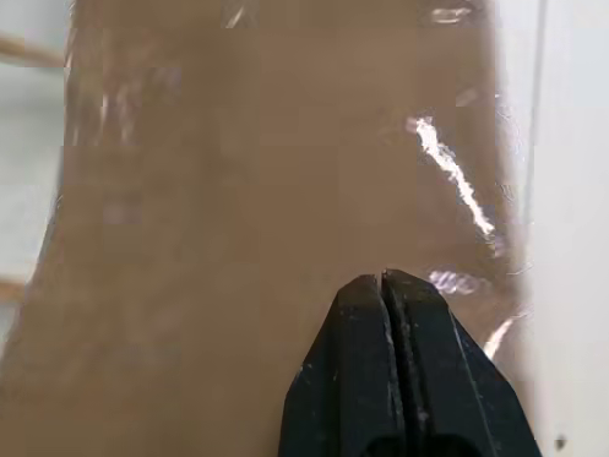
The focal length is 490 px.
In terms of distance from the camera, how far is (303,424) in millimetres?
61

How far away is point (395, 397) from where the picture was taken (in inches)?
2.42

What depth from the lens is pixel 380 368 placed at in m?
0.06

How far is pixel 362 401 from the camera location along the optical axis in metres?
0.06

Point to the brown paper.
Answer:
(254, 170)

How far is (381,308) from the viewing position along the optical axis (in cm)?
7.5

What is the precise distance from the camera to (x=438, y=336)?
0.07 m

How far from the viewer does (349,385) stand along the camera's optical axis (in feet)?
0.20

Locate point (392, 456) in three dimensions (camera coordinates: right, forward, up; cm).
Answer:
(1.1, 5.8, -2.8)

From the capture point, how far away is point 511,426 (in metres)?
0.06
